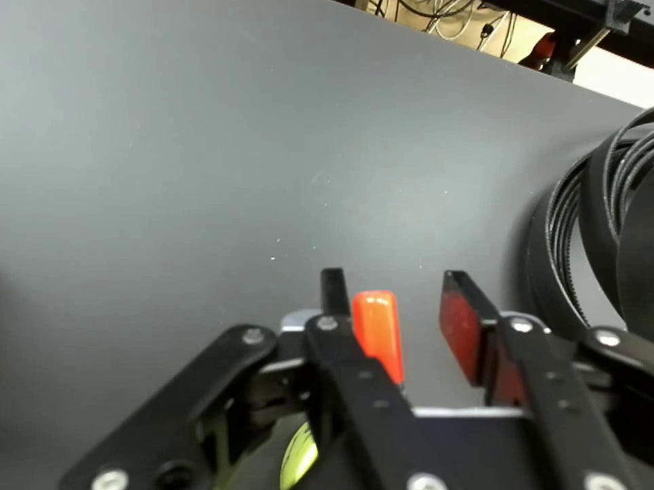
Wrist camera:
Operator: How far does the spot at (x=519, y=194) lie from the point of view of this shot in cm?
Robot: 36.1 cm
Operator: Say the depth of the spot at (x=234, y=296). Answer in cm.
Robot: 31.2 cm
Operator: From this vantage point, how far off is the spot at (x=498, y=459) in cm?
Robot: 8.6 cm
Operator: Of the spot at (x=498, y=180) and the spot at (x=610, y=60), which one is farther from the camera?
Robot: the spot at (x=610, y=60)
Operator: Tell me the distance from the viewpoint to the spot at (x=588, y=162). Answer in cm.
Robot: 33.4 cm
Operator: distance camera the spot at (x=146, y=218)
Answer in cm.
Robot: 31.9 cm
